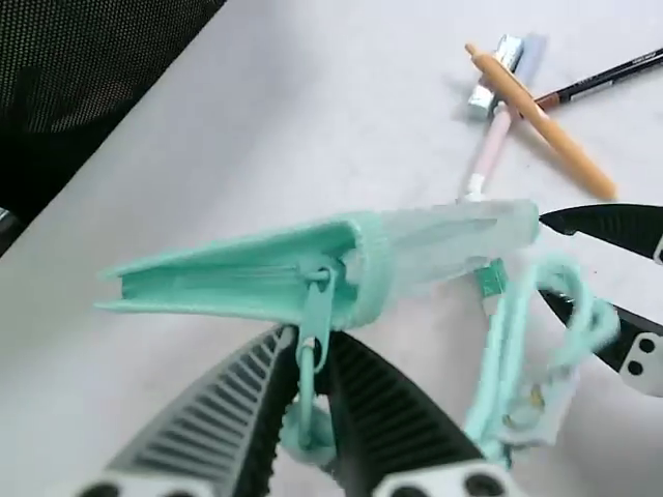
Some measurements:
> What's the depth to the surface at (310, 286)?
about 127 mm
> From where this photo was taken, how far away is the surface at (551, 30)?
about 304 mm
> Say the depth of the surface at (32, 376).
about 348 mm
